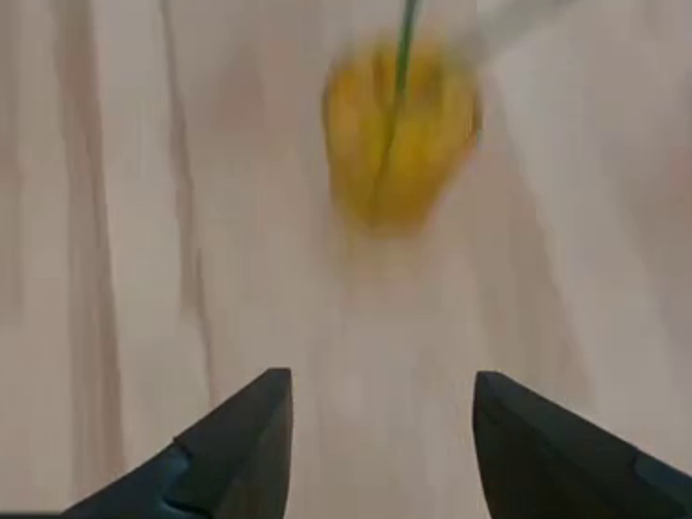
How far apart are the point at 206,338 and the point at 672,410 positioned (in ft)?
0.79

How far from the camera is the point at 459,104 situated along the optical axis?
0.26m

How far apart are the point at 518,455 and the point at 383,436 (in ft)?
0.71

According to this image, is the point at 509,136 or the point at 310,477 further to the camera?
the point at 509,136

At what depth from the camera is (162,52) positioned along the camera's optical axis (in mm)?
367

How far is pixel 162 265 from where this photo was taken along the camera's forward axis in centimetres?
32.0

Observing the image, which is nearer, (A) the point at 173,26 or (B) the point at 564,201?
(B) the point at 564,201

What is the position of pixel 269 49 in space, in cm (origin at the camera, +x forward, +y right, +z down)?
(37.1, -4.7, -12.8)

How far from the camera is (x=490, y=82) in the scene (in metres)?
0.37

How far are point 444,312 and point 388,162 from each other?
0.10 metres

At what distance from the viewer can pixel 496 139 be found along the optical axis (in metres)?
0.35

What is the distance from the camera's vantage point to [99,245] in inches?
12.70

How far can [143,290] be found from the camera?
0.32 meters

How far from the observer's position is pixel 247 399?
89 mm

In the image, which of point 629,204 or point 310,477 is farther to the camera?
point 629,204

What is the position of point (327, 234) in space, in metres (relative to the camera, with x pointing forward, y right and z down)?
(0.330, -0.010, -0.013)

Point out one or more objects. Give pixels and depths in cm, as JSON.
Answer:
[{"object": "yellow vase", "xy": [397, 123], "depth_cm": 24.9}]

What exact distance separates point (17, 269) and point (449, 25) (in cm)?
29.2
